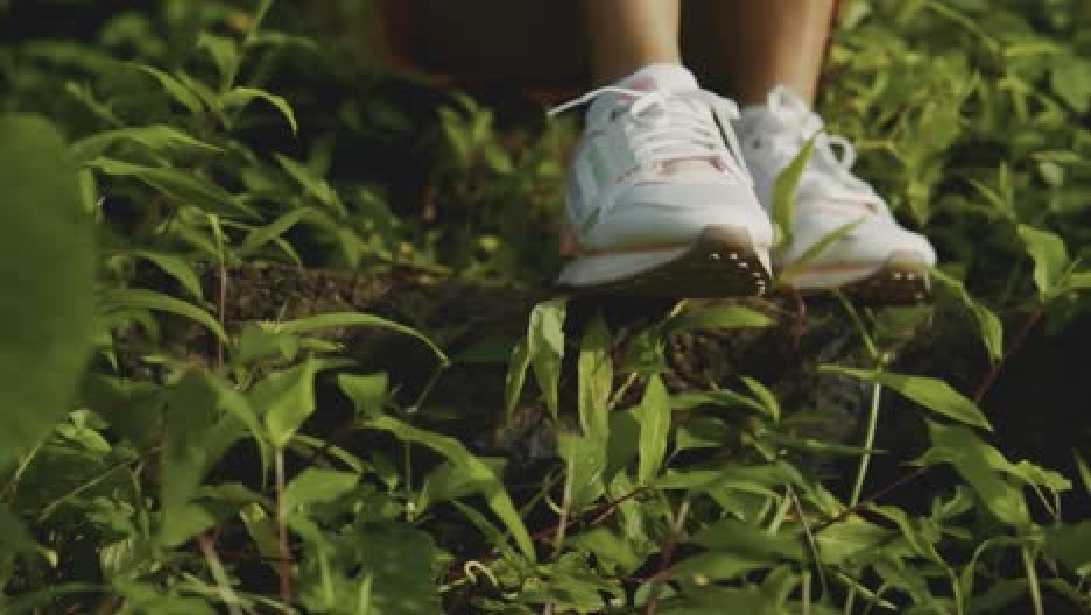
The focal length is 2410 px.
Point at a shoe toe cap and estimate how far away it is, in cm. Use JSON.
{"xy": [677, 215], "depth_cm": 121.3}
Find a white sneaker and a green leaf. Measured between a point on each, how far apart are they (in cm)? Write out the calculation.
White sneaker: at (663, 194), depth ≈ 124.0 cm
Green leaf: at (924, 394), depth ≈ 114.2 cm
Gap across the image ≈ 15.5 cm
Depth gap = 124.0 − 114.2 = 9.8 cm
Distance = √(gap across the image² + depth gap²) = √(15.5² + 9.8²) = 18.3 cm
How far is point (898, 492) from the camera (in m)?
1.279
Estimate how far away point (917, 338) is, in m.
1.317
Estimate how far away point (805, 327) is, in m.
1.309
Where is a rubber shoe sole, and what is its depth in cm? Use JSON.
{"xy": [677, 269], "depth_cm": 121.7}
